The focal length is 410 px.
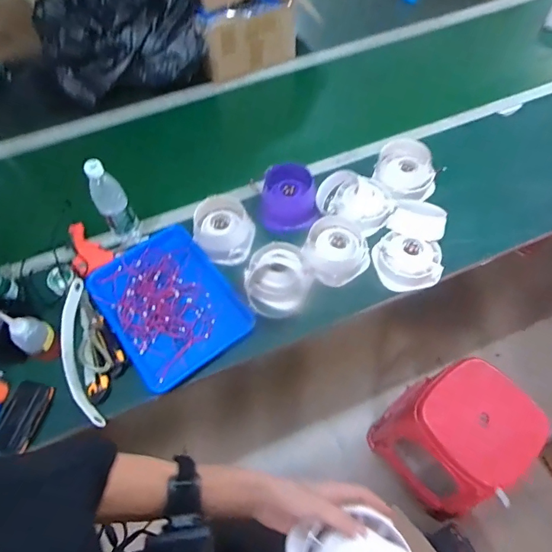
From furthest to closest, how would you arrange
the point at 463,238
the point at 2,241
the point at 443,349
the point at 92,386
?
the point at 443,349, the point at 2,241, the point at 463,238, the point at 92,386

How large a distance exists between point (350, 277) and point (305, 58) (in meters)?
0.79

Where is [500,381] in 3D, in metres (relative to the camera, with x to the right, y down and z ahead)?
(0.580, 0.272, 1.061)

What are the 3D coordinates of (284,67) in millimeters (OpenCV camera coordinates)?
(27, -654, 1287)

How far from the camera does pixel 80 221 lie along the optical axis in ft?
3.40

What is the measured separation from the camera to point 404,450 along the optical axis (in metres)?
1.32

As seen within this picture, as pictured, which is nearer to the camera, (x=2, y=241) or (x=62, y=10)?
(x=62, y=10)

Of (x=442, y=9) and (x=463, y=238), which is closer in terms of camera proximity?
(x=463, y=238)

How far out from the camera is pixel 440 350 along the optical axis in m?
1.48

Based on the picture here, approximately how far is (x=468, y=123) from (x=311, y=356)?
94.2 cm

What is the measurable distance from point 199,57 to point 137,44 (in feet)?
0.55

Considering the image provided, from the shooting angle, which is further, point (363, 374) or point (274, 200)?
point (363, 374)

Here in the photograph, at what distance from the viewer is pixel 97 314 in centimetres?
87.7

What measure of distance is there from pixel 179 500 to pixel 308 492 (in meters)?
0.15

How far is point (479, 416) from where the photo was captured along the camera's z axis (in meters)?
1.06

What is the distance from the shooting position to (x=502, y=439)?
1.04m

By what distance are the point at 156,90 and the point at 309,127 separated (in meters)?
0.46

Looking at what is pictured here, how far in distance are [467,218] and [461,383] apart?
0.43m

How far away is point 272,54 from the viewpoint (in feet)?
4.15

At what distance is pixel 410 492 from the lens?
1316 mm

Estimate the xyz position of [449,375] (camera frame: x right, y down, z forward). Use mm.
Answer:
(460, 264, 1084)

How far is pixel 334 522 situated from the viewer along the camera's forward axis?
0.45 meters

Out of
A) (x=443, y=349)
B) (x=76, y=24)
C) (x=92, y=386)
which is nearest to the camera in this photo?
(x=92, y=386)
